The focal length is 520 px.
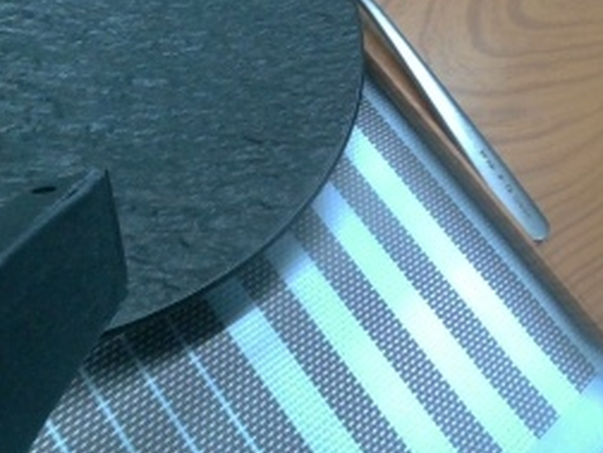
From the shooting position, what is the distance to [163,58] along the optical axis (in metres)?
0.175

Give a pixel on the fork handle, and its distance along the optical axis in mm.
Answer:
[465, 142], 184 mm

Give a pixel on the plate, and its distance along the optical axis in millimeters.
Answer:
(106,104), 166 millimeters

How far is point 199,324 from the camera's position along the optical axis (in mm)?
154

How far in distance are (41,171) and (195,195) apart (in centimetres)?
4.3

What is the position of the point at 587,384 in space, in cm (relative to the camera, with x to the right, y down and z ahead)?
(9.4, 5.2, 16.1)

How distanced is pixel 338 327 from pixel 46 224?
0.343ft

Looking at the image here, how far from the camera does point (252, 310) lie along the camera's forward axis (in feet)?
0.517

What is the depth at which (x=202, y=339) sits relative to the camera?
0.500 ft

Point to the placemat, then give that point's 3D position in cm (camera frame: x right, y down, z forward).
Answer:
[321,355], at (0.6, 3.9, 15.4)

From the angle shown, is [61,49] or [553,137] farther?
[553,137]

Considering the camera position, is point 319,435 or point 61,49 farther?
point 61,49

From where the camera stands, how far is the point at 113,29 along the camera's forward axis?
0.178 metres

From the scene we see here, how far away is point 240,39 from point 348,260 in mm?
83

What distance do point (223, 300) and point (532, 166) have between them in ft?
0.403

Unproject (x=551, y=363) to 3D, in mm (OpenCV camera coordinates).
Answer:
(82, 45, 162)

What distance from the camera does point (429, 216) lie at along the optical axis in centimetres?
17.9

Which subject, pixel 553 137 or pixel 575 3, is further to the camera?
pixel 575 3

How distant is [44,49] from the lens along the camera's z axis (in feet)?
0.564

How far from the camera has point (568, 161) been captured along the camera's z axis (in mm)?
192
